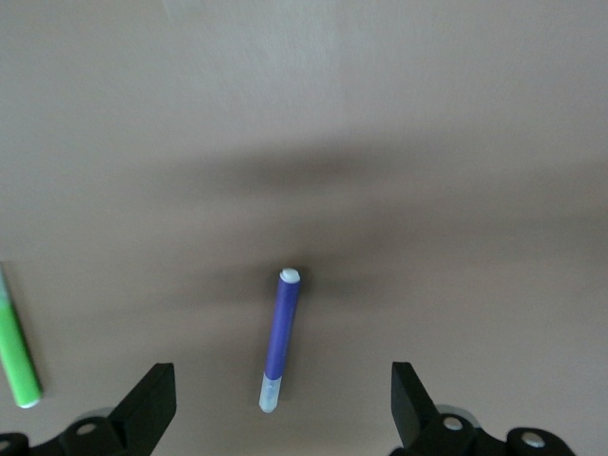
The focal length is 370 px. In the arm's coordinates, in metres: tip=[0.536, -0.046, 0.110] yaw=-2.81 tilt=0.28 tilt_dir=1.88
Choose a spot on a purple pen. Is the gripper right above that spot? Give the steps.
Purple pen: pixel (288, 290)
Where the gripper would land: (293, 261)
Gap right in the image ≈ -0.004 m
Gap up in the image ≈ -0.020 m
Image right, in the arm's axes = (cos(yaw), sin(yaw)) = (cos(-2.81), sin(-2.81)) = (-0.946, -0.326)
Image up, in the arm's axes = (-sin(yaw), cos(yaw)) = (0.326, -0.946)
Move = gap right × image right + gap up × image up = -0.004 × (-0.946, -0.326) + (-0.020) × (0.326, -0.946) = (-0.003, 0.020) m
Target = tip + move = (0.536, -0.046) + (-0.003, 0.020) = (0.533, -0.026) m
Length of the move = √((-0.003)² + 0.020²) = 0.02022 m
Lined up (within 0.02 m)? 0.02022 ≥ 0.02, so no
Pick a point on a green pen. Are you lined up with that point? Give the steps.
Green pen: pixel (15, 360)
Where the gripper would land: (293, 261)
Gap right in the image ≈ -0.221 m
Gap up in the image ≈ -0.077 m
Image right, in the arm's axes = (cos(yaw), sin(yaw)) = (cos(-2.81), sin(-2.81)) = (-0.946, -0.326)
Image up, in the arm's axes = (-sin(yaw), cos(yaw)) = (0.326, -0.946)
Move = gap right × image right + gap up × image up = -0.221 × (-0.946, -0.326) + (-0.077) × (0.326, -0.946) = (0.184, 0.145) m
Target = tip + move = (0.536, -0.046) + (0.184, 0.145) = (0.720, 0.099) m
Length of the move = √(0.184² + 0.145²) = 0.234 m
Lined up (within 0.02 m)? 0.234 ≥ 0.02, so no
